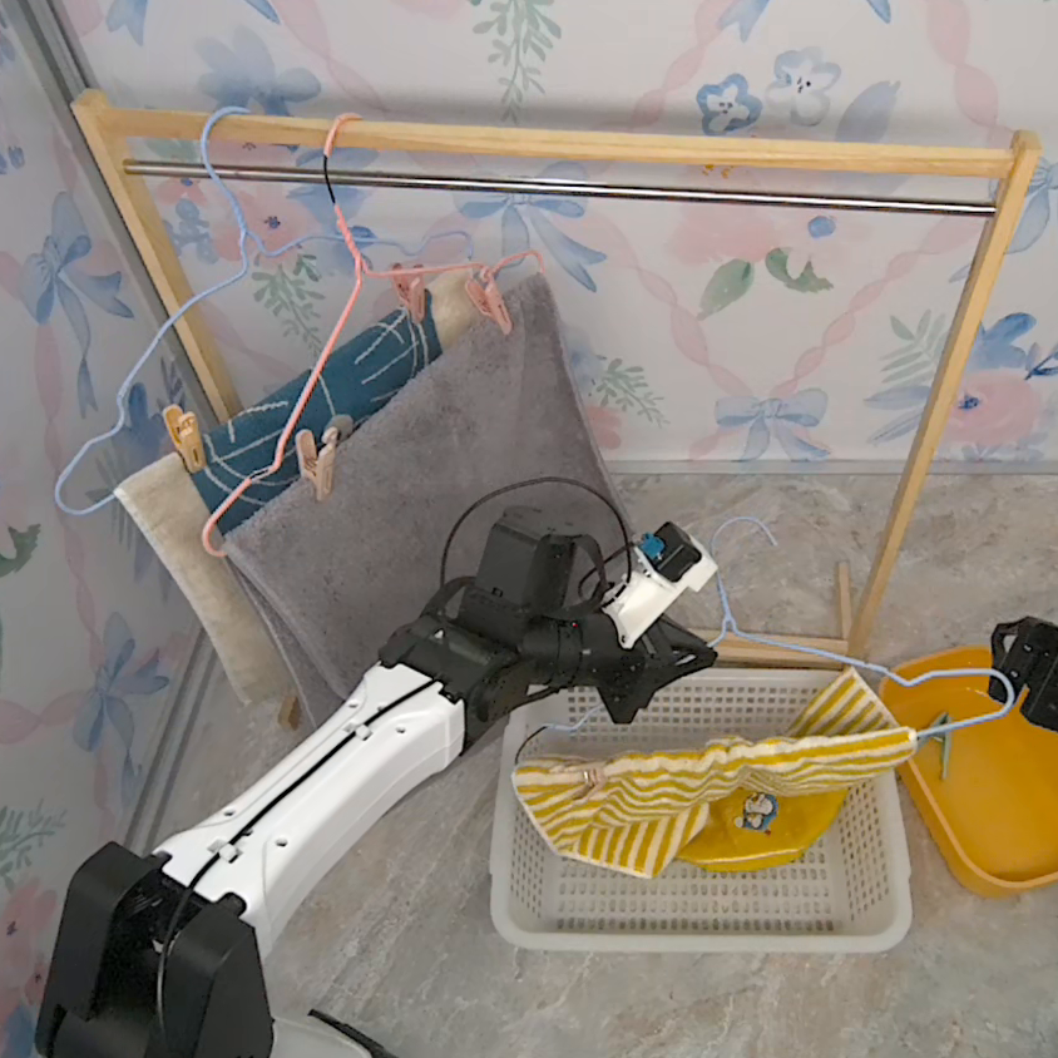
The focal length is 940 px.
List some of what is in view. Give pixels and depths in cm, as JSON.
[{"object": "wooden clothes rack frame", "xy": [103, 122], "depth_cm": 60.3}, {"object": "dark teal patterned towel", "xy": [247, 451], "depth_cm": 73.1}, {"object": "metal hanging rod", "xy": [167, 168], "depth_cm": 63.2}, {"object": "beige towel", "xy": [169, 507], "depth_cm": 71.3}, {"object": "pink wire hanger", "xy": [281, 464], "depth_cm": 65.5}, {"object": "grey terry towel", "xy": [497, 428], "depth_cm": 85.0}]
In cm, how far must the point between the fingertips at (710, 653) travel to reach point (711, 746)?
8.4
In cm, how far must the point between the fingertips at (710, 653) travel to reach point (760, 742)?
9.4
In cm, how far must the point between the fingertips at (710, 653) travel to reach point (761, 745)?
9.6
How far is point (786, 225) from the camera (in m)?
1.016
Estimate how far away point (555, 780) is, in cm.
76.4
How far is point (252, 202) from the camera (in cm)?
98.5
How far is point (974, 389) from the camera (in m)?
1.185
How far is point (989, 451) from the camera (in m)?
1.265
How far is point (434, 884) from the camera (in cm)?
89.0
